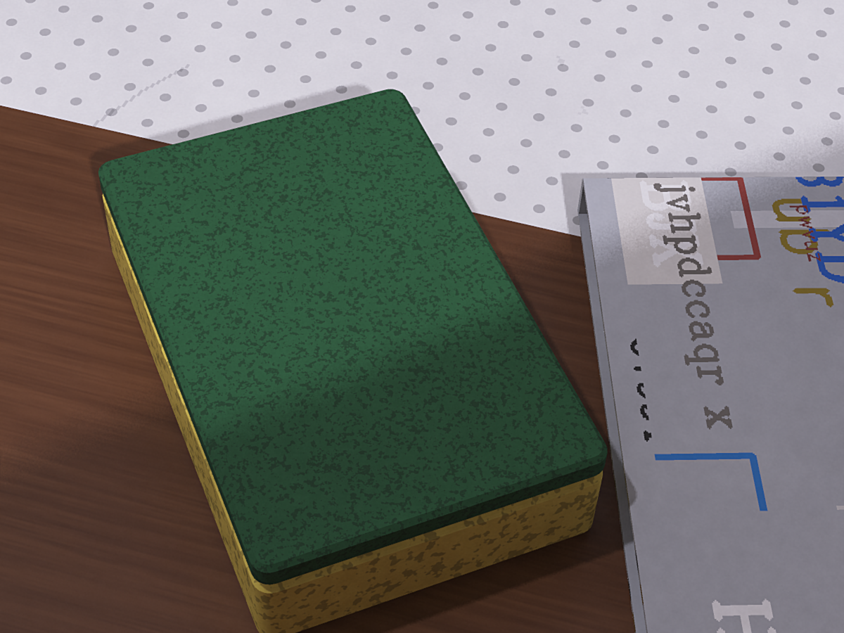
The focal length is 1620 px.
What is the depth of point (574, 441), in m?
0.29
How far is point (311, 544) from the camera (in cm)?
27.7
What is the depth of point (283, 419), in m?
0.29
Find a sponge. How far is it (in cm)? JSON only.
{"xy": [347, 359], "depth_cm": 30.2}
